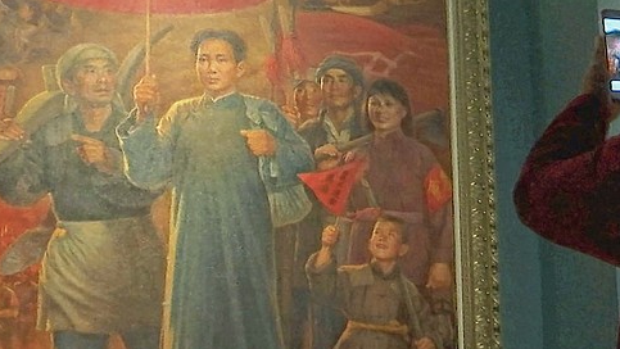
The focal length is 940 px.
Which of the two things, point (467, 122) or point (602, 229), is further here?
point (467, 122)

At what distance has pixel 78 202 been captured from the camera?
8.19 ft

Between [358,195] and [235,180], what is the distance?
1.13 feet

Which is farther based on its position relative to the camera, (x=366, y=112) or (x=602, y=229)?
(x=366, y=112)

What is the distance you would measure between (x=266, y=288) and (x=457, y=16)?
100 cm

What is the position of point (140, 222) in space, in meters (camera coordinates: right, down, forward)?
(-0.43, 0.12, 2.51)

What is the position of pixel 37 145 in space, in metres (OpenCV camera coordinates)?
(-0.68, -0.07, 2.50)

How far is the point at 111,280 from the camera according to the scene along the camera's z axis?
8.09ft

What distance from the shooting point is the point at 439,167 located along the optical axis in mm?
2699

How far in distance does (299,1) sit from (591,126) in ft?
5.12

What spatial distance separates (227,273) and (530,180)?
1399 mm

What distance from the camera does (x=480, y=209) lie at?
2670mm

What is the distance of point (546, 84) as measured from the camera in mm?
2843

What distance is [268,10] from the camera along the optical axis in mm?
2705

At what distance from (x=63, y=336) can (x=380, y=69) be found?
3.67 ft

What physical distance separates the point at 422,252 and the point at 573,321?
48 cm

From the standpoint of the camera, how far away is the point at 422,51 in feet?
9.12

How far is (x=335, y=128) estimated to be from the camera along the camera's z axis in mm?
2680

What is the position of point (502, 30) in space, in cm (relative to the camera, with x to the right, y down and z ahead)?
(62, -47, 296)

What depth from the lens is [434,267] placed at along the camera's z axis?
263 cm

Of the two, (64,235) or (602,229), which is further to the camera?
(64,235)
